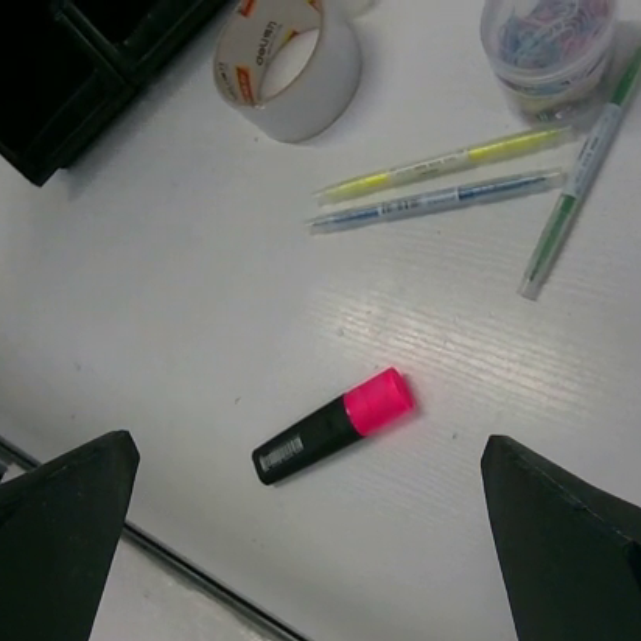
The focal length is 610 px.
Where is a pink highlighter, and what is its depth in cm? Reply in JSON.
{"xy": [333, 425], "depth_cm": 33.7}
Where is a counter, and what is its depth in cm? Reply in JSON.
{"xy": [131, 310], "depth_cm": 45.5}
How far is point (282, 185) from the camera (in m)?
0.398
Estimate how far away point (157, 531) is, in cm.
41.2
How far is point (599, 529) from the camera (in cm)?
8.7
